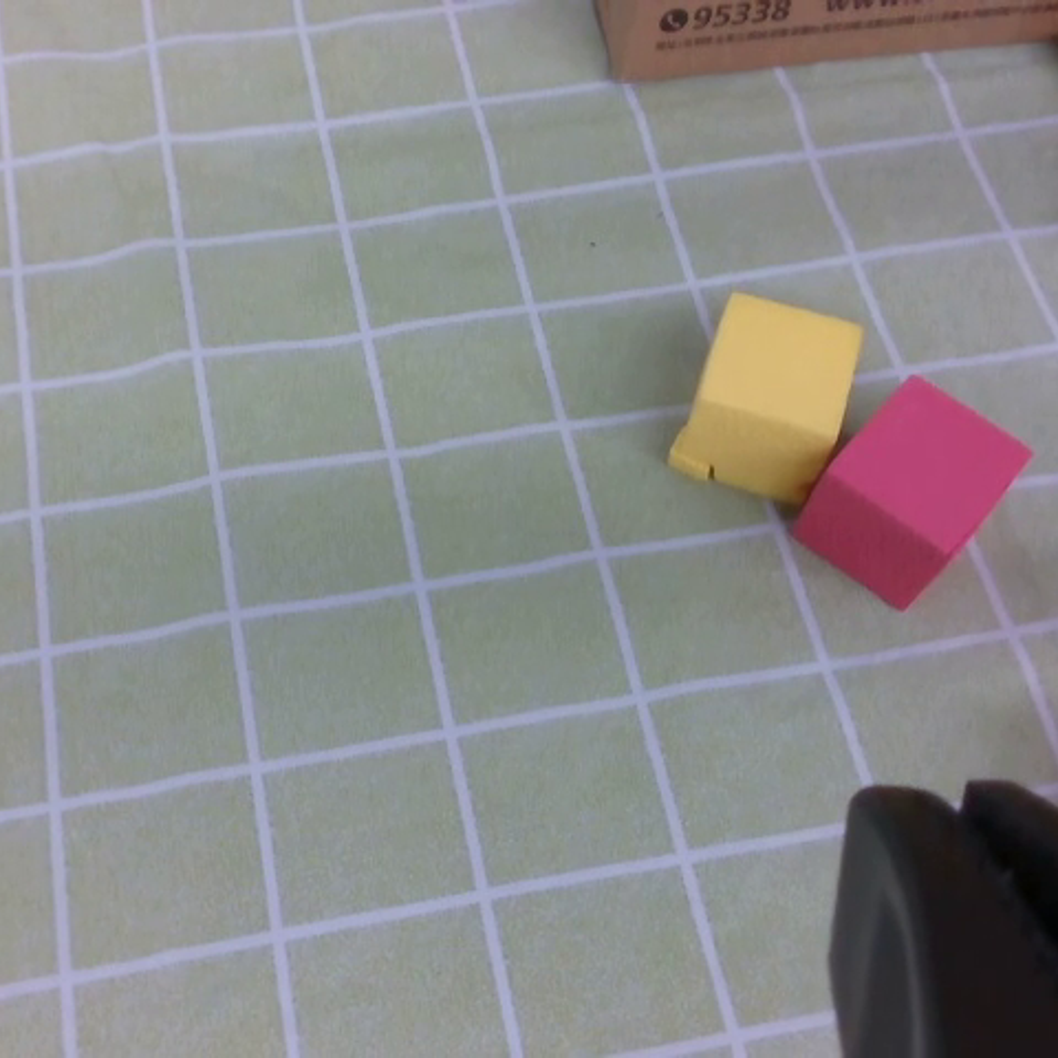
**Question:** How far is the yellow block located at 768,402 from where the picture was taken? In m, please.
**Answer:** 0.335 m.

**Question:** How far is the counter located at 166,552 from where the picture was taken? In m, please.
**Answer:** 0.357 m.

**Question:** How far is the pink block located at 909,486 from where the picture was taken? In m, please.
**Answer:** 0.324 m.

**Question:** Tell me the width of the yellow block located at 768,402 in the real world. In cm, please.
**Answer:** 3.5 cm.

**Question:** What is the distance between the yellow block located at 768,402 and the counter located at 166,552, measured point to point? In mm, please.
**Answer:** 161 mm.

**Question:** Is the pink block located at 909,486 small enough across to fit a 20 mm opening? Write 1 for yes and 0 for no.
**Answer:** 0

